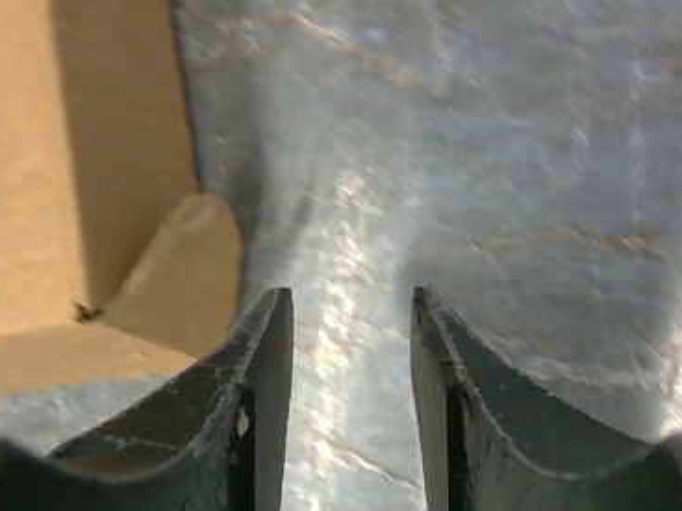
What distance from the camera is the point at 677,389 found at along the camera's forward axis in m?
0.162

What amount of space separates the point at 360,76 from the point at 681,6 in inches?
3.04

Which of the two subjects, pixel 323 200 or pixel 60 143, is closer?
pixel 60 143

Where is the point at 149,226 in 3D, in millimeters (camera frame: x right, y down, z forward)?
(-45, -7, 173)

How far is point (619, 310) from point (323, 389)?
3.05 inches

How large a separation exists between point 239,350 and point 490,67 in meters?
0.101

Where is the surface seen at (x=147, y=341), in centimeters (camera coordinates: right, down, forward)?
(-4.5, 2.0, 16.9)

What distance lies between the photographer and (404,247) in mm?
183

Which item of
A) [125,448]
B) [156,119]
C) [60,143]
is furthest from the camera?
[156,119]

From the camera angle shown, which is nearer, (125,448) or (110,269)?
(125,448)

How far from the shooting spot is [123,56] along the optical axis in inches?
6.81

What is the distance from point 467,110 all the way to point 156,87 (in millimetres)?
79

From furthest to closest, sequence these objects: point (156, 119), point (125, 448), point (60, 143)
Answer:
1. point (156, 119)
2. point (60, 143)
3. point (125, 448)

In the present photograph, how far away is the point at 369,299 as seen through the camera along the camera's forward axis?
0.615 ft

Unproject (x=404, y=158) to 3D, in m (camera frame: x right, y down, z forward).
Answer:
(0.016, -0.025, 0.182)

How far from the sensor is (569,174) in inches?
6.63

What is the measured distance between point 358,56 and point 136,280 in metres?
0.079

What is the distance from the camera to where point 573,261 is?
0.169m

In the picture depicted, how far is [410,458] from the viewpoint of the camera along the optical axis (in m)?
0.186

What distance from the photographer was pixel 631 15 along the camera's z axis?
162 mm

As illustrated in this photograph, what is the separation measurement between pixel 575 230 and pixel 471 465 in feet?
0.311

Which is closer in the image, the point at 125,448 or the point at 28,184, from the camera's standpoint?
the point at 125,448

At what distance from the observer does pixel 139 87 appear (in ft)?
0.582
